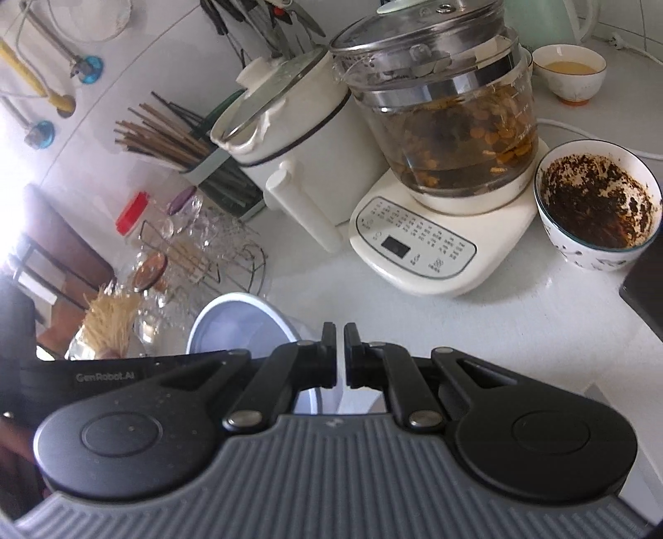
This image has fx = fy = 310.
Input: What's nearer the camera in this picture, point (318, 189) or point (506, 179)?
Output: The nearer one is point (506, 179).
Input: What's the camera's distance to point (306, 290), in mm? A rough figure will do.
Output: It's about 360 mm away.
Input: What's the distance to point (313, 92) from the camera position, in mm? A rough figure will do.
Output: Looks like 270 mm.
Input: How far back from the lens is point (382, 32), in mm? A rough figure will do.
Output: 165 mm.
